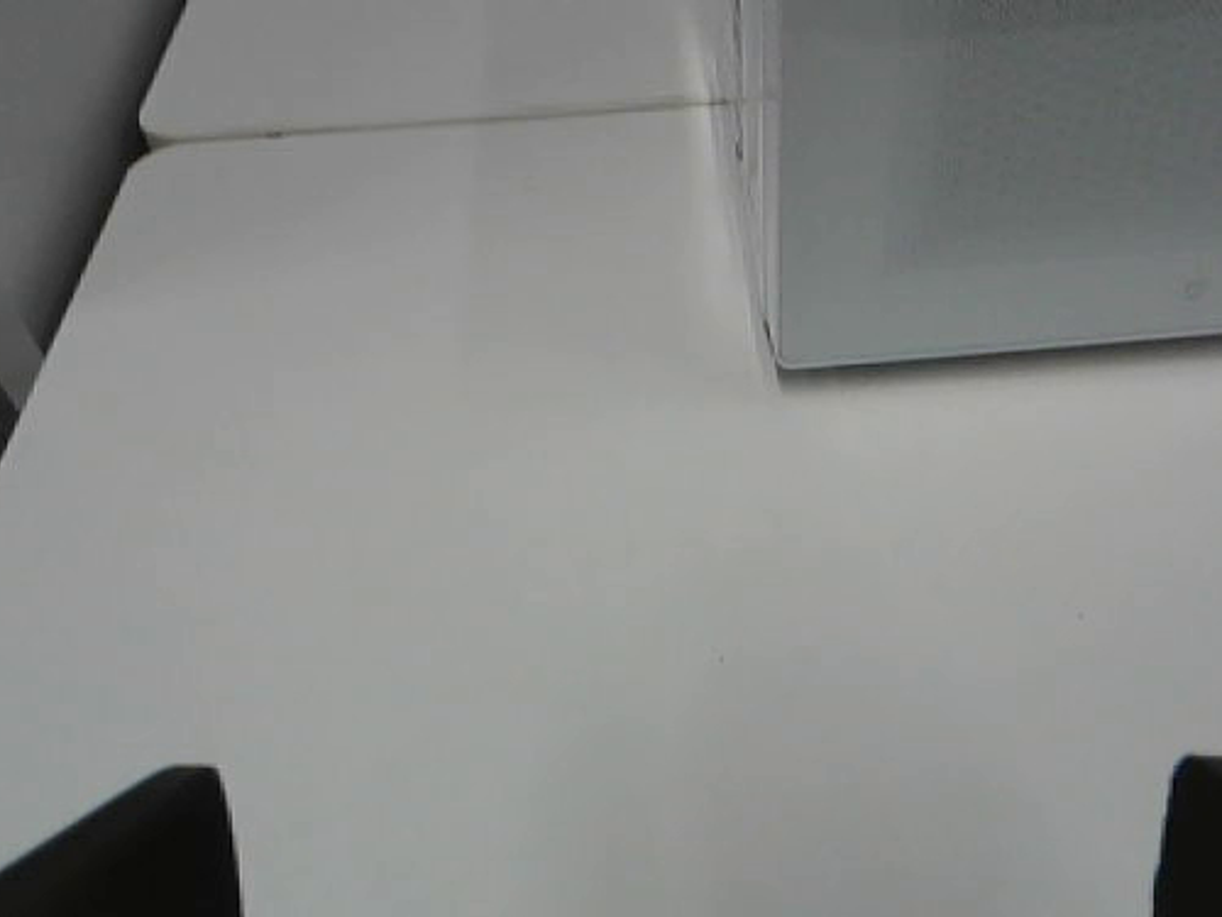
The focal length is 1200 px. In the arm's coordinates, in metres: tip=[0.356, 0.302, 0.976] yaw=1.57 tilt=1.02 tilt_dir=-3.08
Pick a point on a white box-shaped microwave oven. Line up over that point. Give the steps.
White box-shaped microwave oven: pixel (983, 177)
Spot straight below the gripper: below the image
Error right in the image ≈ 0.092 m
Error up in the image ≈ 0.321 m
Image right, in the arm's axes = (cos(yaw), sin(yaw)) = (cos(1.57), sin(1.57)) = (0.001, 1.000)
Image up, in the arm's axes = (-sin(yaw), cos(yaw)) = (-1.000, 0.001)
Move = error right × image right + error up × image up = 0.092 × (0.001, 1.000) + 0.321 × (-1.000, 0.001) = (-0.321, 0.092) m
Goal = tip + move = (0.356, 0.302) + (-0.321, 0.092) = (0.035, 0.394) m
Length of the move = √((-0.321)² + 0.092²) = 0.334 m
Lined up before moving (within 0.02 m)? 0.334 ≥ 0.02, so no
